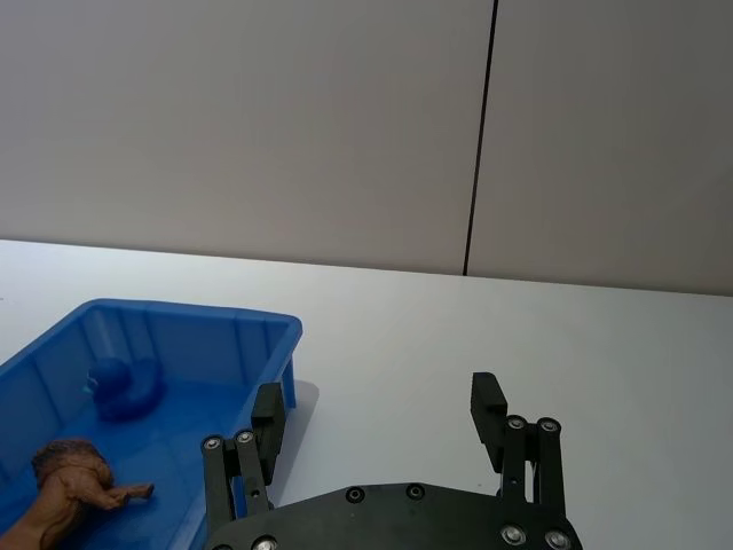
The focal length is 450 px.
Need depth of the blue round-headed doll at (x=123, y=385) from the camera. Give it in cm. Round it. Answer in a sentence.
=> Seen from the camera, the blue round-headed doll at (x=123, y=385) lies at a depth of 33 cm.
Who is nearer to the camera, pixel (x=265, y=95) or the box at (x=195, y=312)? Answer in a sentence.
=> Checking pixel (x=265, y=95) against the box at (x=195, y=312), the one with less depth is the box at (x=195, y=312).
Find the distance between pixel (x=704, y=359) and the camera. Give it in cm. Round it. Answer in a sentence.
=> The range from the camera to pixel (x=704, y=359) is 40 cm.
Pixel (x=68, y=100) or pixel (x=408, y=502), farther from camera? Answer in a sentence.
=> Comparing pixel (x=408, y=502) and pixel (x=68, y=100), the more distant object is pixel (x=68, y=100).
